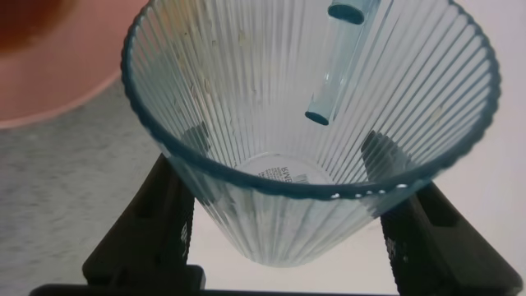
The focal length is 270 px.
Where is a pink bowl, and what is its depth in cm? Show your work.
Pixel: (57, 72)
Endpoints: (50, 32), (95, 94)
Apparent span = sqrt((95 - 50)^2 + (94 - 32)^2) = 77 px
True span: about 3.6 cm
Distance = focal length * true span / apparent span = 270 * 3.6 / 77 = 12.6 cm
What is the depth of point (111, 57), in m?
0.127
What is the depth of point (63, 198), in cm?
20.6
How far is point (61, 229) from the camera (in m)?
0.214
